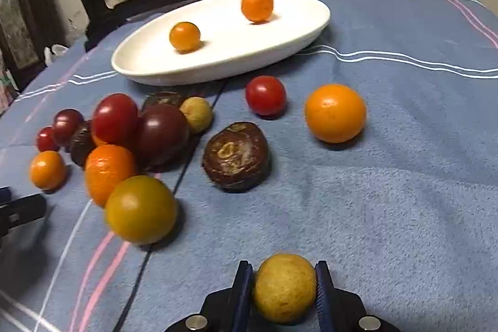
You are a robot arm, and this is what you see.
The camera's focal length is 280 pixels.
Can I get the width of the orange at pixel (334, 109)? 1.5 in
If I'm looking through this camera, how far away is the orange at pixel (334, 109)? 6.2 in
